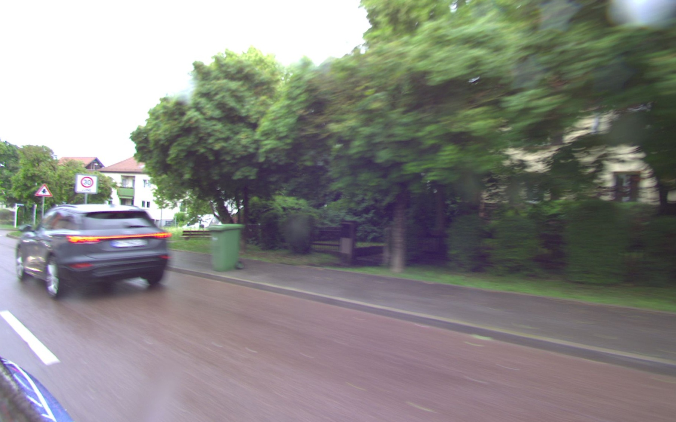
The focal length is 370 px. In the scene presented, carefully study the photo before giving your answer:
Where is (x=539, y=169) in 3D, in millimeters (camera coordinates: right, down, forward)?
(5165, -1037, 9608)

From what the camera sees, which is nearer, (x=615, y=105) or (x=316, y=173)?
(x=615, y=105)

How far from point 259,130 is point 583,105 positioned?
622cm

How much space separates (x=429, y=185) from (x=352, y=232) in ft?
19.8

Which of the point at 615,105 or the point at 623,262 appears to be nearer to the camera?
the point at 615,105

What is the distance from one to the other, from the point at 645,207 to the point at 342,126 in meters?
7.21

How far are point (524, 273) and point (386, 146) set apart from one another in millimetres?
4189

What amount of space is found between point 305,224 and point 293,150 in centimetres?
494

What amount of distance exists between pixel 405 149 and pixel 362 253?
777 cm

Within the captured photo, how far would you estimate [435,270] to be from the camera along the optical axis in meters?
9.49

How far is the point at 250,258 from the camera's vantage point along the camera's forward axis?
36.7 ft

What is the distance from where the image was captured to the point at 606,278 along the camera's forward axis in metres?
7.51

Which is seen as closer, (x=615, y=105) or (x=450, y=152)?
(x=615, y=105)

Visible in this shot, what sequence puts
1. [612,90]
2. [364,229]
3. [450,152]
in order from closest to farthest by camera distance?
[612,90], [450,152], [364,229]

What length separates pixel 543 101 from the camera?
5070mm

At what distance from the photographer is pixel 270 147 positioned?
27.0ft

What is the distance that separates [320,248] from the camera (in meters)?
14.5

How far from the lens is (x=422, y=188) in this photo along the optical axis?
28.8 ft

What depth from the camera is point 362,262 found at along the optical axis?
13.1 metres

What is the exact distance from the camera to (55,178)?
2378 centimetres

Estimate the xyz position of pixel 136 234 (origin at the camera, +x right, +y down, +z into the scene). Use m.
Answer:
(-3.22, 0.37, 5.93)

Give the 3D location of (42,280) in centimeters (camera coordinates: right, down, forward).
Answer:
(-600, 137, 751)

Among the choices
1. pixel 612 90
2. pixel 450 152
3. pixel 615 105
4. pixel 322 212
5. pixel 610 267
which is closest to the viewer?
pixel 615 105
